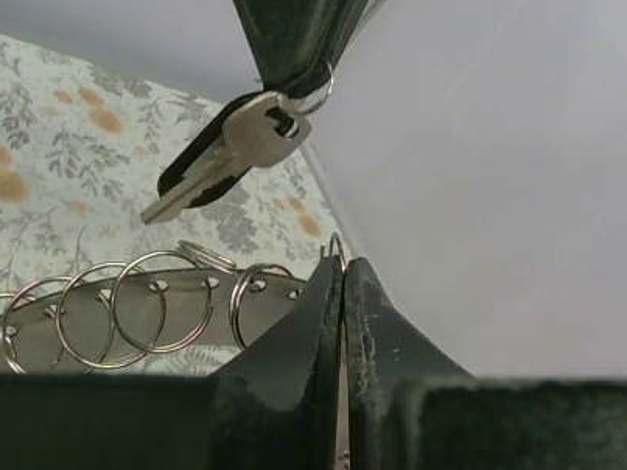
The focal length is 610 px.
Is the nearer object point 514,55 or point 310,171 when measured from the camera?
point 514,55

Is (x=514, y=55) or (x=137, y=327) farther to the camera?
(x=514, y=55)

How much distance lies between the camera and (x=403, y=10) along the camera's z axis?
0.914m

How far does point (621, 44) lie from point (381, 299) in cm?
69.3

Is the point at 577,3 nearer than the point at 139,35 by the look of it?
Yes

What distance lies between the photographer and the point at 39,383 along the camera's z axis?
0.119 feet

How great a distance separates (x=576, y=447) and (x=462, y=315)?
30.88 inches

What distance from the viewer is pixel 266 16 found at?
6.17 inches

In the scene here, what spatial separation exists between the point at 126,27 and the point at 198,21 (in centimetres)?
10.1

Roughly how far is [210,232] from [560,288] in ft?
1.356

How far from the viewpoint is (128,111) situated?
0.774 metres

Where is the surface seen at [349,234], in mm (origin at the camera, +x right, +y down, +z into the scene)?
(55, -2, 923)

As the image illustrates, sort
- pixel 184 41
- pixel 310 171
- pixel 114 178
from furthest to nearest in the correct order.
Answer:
1. pixel 310 171
2. pixel 184 41
3. pixel 114 178

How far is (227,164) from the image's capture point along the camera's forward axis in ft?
0.515

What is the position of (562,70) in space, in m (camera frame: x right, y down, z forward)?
(0.306, -0.202, 0.719)

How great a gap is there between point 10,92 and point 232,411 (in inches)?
28.43

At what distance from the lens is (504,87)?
77.5 centimetres

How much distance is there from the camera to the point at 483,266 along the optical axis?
77.4cm

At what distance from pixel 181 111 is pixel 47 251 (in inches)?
13.66

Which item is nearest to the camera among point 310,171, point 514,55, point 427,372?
point 427,372

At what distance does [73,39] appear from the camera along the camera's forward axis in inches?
32.79

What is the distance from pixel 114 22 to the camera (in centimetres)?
83.5

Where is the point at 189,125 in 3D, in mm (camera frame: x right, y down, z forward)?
(-170, -151, 838)
